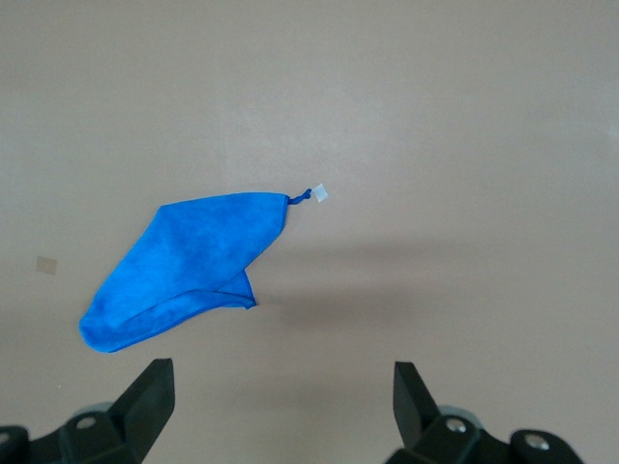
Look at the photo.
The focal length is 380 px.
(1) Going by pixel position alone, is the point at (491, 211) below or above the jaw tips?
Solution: above
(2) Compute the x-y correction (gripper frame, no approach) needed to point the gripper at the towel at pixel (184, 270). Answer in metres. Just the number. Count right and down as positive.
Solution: [-0.173, 0.039]
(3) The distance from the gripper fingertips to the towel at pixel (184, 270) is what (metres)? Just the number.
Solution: 0.424
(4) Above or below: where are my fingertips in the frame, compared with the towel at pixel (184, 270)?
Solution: below
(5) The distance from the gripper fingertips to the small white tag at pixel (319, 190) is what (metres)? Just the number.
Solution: 0.396
